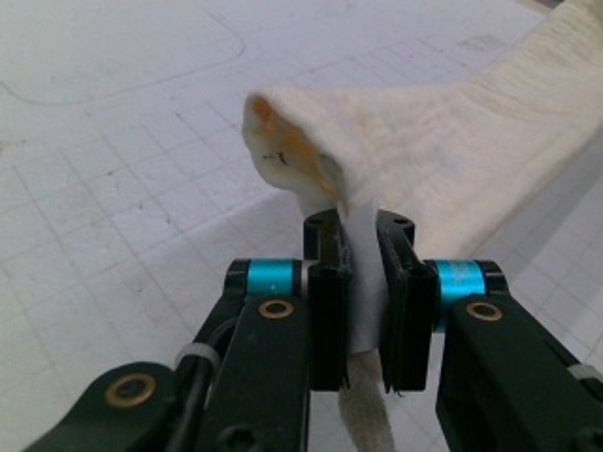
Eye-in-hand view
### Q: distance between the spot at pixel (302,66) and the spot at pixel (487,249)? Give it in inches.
Approx. 6.6 inches.

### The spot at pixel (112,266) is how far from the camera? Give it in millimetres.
Approx. 157 millimetres.

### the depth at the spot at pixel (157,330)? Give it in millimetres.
Approx. 143 millimetres.

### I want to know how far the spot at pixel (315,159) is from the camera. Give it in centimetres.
Approx. 12.4 centimetres.

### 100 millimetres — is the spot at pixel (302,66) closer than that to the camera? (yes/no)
No.

